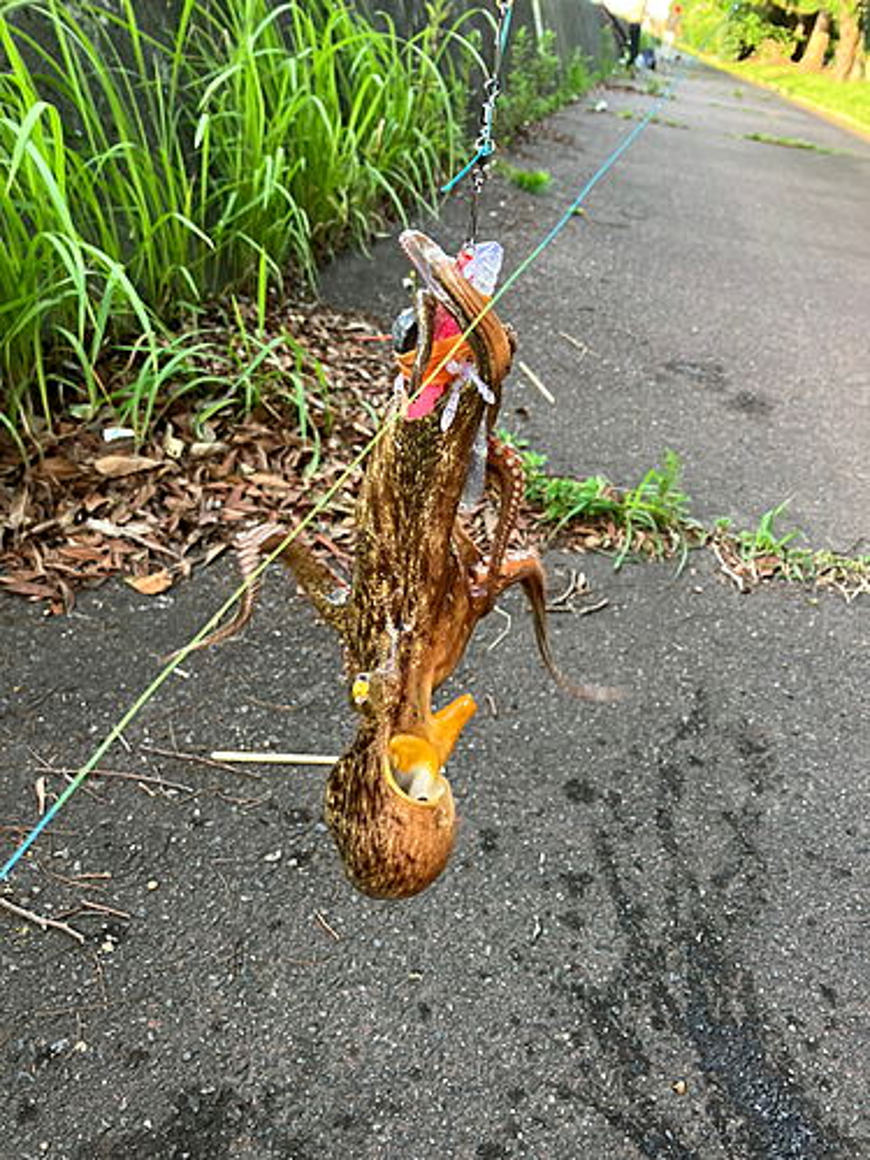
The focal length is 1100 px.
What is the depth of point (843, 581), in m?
1.30
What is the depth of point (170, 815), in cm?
90.0
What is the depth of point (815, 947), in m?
0.87
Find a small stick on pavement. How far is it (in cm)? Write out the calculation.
Position in the image: (124, 778)
Edges: (47, 771), (189, 787)
Apparent size = √((189 − 47)² + (787 − 771)²) = 143 px
Actual size ≈ 12.0 cm
Distance from the camera = focal length × actual size ÷ apparent size = 1100 × 12.0 ÷ 143 = 92.3 cm
